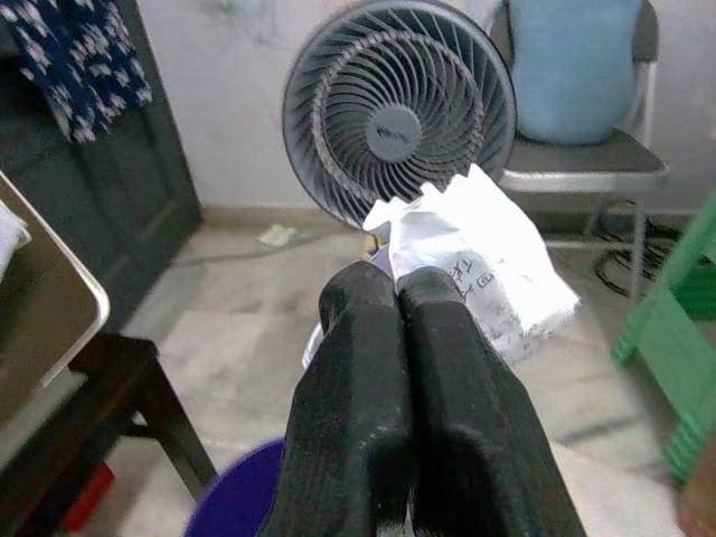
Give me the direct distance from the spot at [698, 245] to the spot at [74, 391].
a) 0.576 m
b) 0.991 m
b
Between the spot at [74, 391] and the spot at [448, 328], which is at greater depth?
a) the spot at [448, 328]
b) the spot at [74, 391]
b
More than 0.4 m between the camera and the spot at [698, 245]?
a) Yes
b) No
a
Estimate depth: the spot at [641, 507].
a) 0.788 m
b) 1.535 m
a
